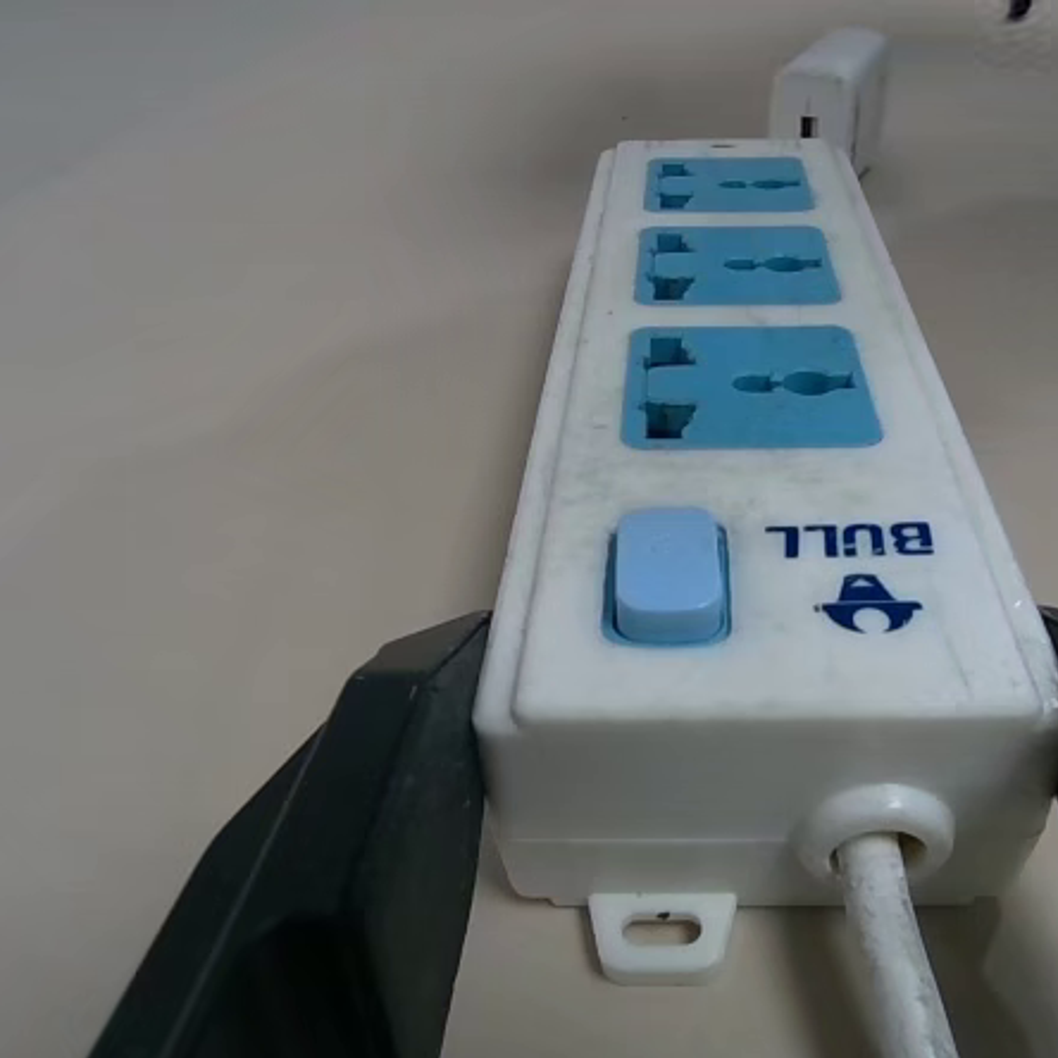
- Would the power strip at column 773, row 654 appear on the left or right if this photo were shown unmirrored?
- Right
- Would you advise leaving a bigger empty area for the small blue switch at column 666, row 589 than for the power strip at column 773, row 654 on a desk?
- No
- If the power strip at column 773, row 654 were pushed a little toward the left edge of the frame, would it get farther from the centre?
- No
